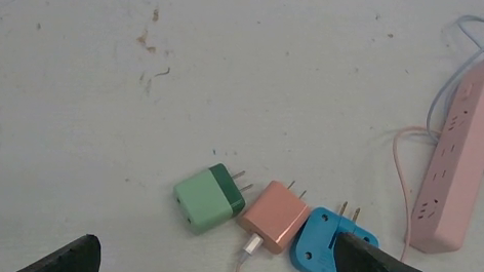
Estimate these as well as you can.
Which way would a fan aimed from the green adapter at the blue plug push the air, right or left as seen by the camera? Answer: right
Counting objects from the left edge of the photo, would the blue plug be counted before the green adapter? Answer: no
